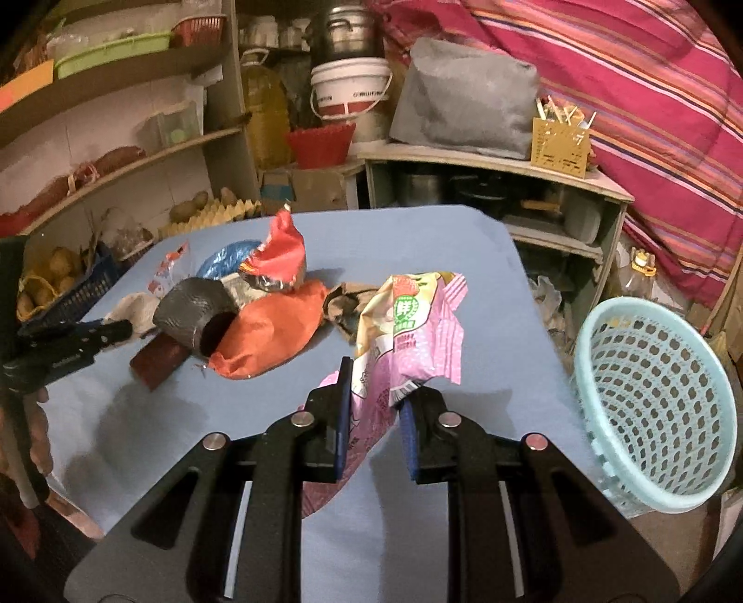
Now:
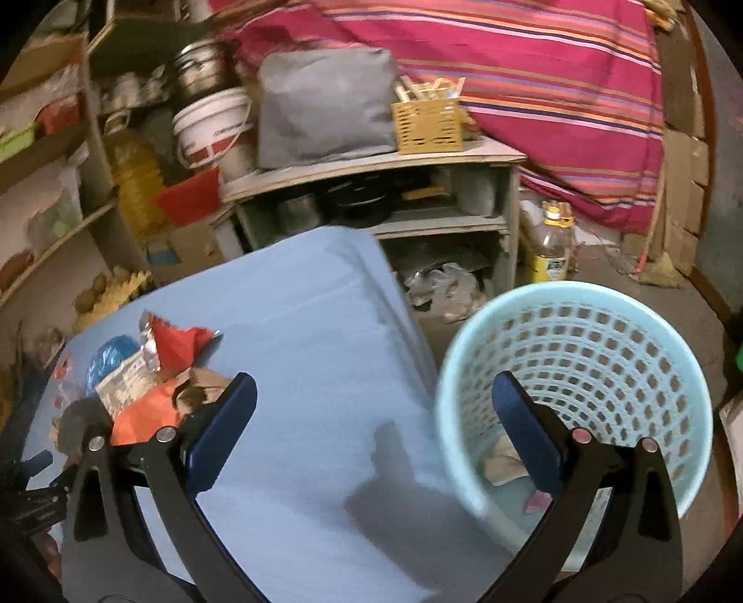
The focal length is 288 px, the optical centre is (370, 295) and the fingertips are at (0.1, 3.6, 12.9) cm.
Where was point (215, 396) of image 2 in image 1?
[368, 299]
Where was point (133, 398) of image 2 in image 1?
[256, 296]
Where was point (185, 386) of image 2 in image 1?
[338, 292]
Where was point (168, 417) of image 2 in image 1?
[304, 316]
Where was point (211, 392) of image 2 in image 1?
[365, 296]
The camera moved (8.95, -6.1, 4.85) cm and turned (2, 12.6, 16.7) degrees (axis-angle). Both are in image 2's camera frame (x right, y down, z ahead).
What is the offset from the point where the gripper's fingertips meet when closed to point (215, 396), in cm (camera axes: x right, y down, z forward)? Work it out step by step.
Match in image 1: (368, 299)
Lens distortion: too large to triangulate
Depth by eye ≈ 20.6 cm
Right of the camera ≈ -13.1 cm
Down from the camera ≈ 8.6 cm
From the fingertips = (right, down, depth) - fingertips = (-13.1, 8.6, 20.6) - (0.1, 3.6, 12.9) = (-13.2, 5.0, 7.7) cm
Would closing now pinch that exact spot? no
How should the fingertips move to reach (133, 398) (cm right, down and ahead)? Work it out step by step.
Match in image 1: (256, 296)
Lens distortion: too large to triangulate
Depth by eye ≈ 20.6 cm
Right of the camera ≈ -24.5 cm
Down from the camera ≈ 10.7 cm
From the fingertips = (right, down, depth) - fingertips = (-24.5, 10.7, 20.6) - (0.1, 3.6, 12.9) = (-24.6, 7.1, 7.7) cm
Would closing now pinch that exact spot? no
